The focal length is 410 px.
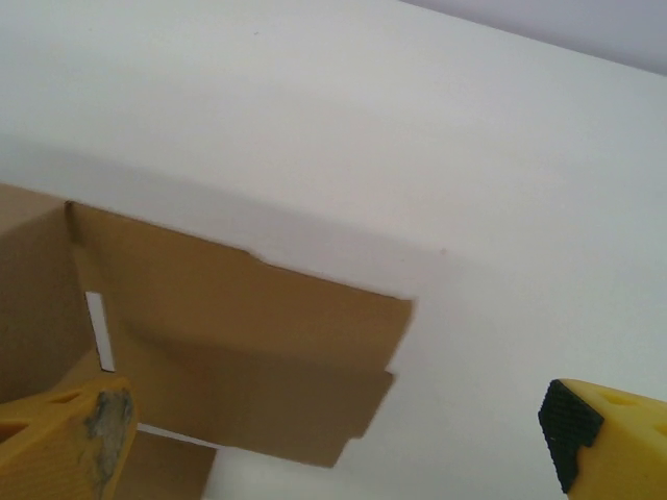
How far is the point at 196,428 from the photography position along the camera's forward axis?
6.56 inches

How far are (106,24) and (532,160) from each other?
1.093ft

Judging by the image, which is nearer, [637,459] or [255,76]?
[637,459]

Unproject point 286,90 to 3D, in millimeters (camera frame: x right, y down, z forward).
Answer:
(-36, -116, 297)

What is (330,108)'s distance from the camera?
0.29 m

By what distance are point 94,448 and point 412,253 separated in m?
0.19

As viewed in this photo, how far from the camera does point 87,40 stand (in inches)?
11.28

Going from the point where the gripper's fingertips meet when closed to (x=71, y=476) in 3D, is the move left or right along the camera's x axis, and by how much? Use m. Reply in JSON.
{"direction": "left", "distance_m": 0.050}

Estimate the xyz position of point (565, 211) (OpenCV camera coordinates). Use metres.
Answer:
(0.161, -0.026, 0.284)

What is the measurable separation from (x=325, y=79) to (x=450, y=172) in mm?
119

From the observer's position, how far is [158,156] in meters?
0.25

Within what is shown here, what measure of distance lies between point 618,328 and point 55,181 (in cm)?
33.8

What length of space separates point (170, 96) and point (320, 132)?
104mm

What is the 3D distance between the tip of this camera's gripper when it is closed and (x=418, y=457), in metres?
0.12

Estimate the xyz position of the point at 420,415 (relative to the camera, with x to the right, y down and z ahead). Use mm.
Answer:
(41, 80, 196)

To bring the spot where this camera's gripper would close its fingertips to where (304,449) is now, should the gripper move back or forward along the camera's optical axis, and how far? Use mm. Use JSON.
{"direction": "forward", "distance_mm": 78}

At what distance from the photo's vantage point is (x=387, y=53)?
0.34 meters

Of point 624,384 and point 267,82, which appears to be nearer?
point 624,384

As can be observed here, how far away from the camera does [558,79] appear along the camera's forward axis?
36.6 cm

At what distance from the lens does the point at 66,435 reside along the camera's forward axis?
2.87 inches

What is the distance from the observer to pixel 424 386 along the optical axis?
203 mm

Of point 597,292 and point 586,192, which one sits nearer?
point 597,292

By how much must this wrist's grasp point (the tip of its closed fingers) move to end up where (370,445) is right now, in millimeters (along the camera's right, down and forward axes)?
(15, 54, 92)

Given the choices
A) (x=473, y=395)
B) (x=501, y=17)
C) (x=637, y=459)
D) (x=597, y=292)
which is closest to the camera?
(x=637, y=459)

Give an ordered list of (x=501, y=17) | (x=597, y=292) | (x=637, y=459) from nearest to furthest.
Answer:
(x=637, y=459) → (x=597, y=292) → (x=501, y=17)

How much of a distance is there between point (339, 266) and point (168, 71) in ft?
0.62

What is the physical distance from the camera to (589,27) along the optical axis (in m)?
0.37
